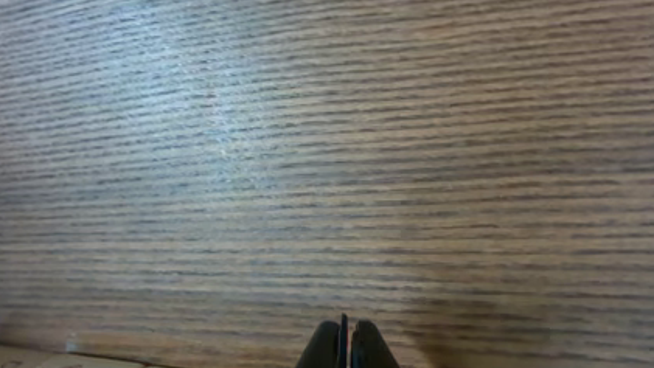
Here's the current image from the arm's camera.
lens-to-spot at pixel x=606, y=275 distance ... 10.1 cm.
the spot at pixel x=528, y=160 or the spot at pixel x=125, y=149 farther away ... The spot at pixel x=125, y=149.
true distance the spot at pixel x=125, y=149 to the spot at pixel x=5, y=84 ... 4.3 cm.
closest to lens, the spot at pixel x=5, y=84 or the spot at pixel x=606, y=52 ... The spot at pixel x=606, y=52.
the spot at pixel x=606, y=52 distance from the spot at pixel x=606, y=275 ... 4.5 cm.
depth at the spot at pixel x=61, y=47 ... 13.6 cm.
